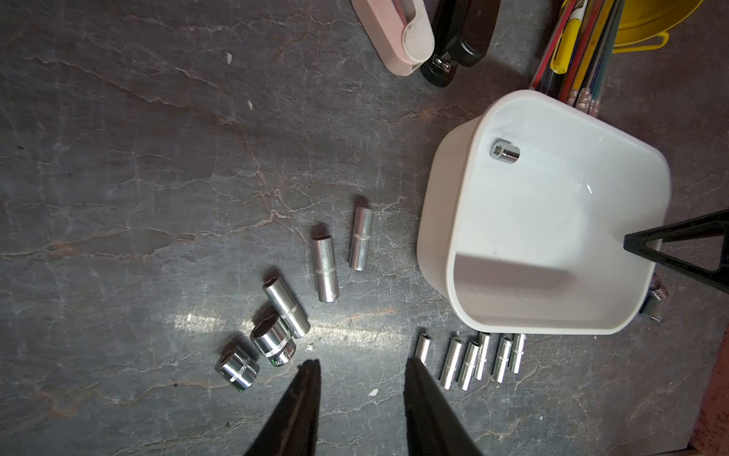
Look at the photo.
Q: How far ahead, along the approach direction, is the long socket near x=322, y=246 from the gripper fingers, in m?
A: 0.105 metres.
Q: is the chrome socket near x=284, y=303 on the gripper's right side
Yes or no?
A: No.
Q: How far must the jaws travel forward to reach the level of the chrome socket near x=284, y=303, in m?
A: 0.086 metres.
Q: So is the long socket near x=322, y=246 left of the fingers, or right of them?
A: Left.
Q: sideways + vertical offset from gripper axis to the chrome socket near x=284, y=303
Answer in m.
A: 0.058 metres left, 0.048 metres down.
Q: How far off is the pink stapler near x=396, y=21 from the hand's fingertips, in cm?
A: 20.6 centimetres.
